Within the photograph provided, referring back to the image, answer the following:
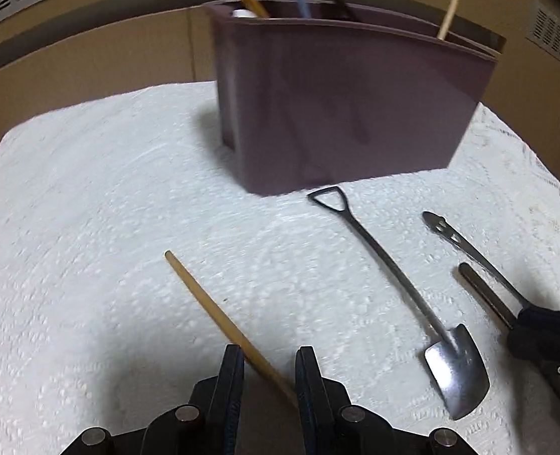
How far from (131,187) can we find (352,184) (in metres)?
0.153

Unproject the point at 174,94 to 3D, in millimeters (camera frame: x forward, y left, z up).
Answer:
(292, 108, 143)

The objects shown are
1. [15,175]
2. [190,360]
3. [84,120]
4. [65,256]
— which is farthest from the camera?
[84,120]

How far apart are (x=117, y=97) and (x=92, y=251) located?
221 millimetres

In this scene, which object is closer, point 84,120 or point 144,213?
point 144,213

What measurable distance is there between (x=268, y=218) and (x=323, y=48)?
0.102 metres

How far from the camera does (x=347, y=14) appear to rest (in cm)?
18.3

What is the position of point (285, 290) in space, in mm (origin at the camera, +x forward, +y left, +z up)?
(154, -3, -31)

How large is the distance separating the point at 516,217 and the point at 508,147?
0.108 m

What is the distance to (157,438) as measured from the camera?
2.29 inches

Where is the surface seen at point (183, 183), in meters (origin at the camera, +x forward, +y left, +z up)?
(0.200, 0.064, 0.030)

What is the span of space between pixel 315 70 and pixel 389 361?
14.6cm

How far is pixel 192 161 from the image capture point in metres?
0.216

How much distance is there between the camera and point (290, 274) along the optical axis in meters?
0.160

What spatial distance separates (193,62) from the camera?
0.302 m

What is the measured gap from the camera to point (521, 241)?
19.0 centimetres

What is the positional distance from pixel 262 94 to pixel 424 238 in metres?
0.130

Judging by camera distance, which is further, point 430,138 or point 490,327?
point 430,138

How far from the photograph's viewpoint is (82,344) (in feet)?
0.402

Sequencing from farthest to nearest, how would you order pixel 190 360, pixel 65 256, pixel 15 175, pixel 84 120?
pixel 84 120 > pixel 15 175 > pixel 65 256 > pixel 190 360

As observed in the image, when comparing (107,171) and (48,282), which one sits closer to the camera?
(48,282)

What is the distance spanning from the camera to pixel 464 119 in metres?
0.200

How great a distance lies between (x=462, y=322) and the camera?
0.147 meters
